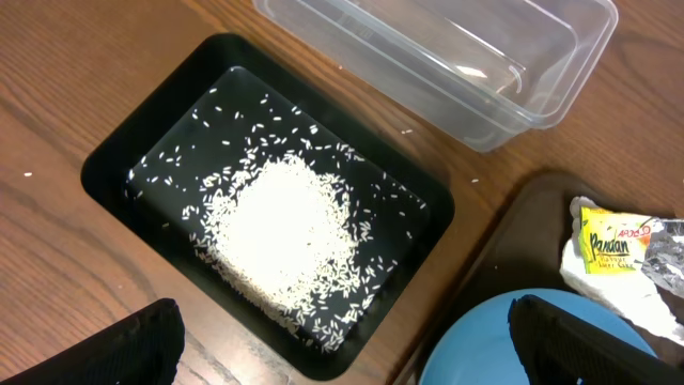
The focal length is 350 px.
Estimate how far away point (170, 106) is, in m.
0.318
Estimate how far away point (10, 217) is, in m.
0.310
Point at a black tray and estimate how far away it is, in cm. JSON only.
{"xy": [227, 65], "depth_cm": 34.2}
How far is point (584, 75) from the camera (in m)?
0.264
